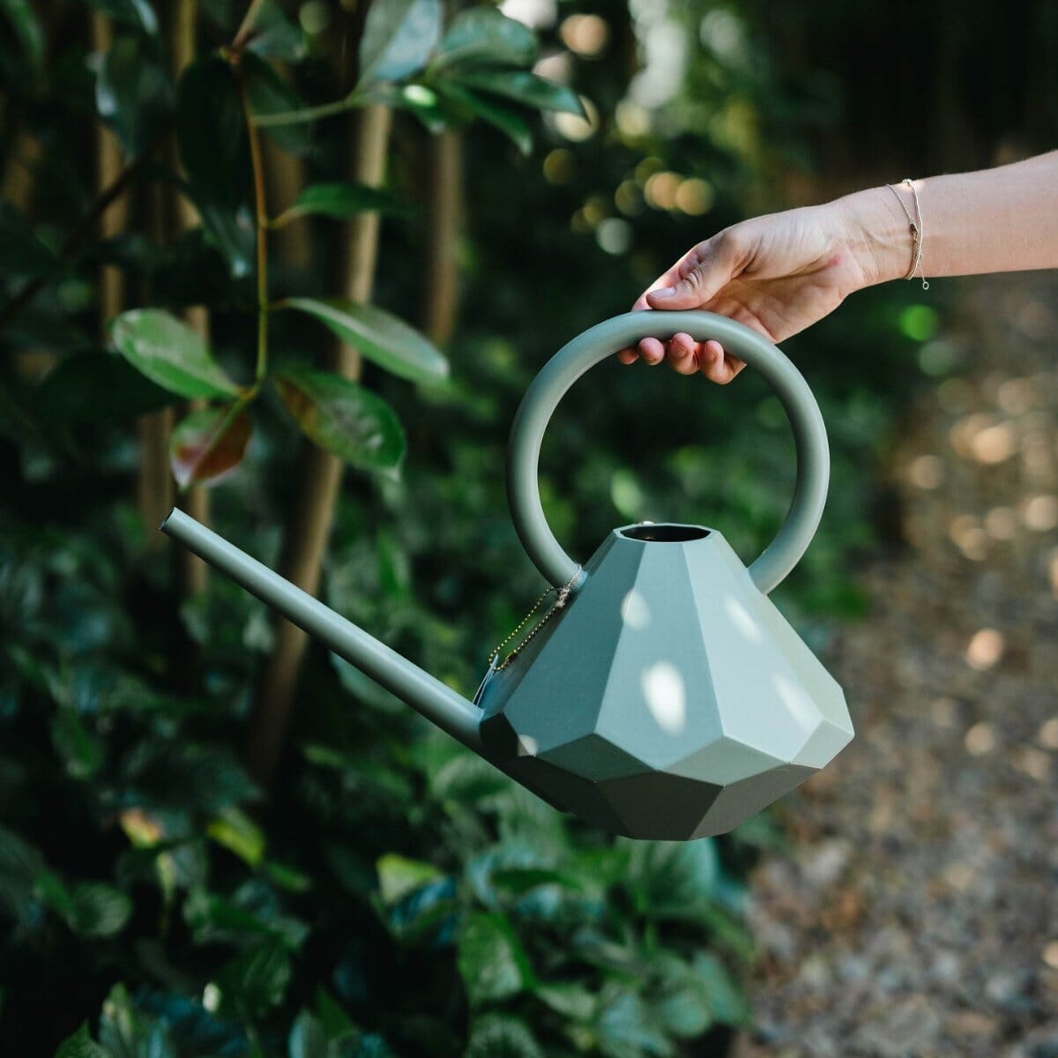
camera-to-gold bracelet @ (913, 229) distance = 97 cm
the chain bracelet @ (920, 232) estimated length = 7 cm
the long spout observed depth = 88 cm
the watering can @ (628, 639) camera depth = 81 cm
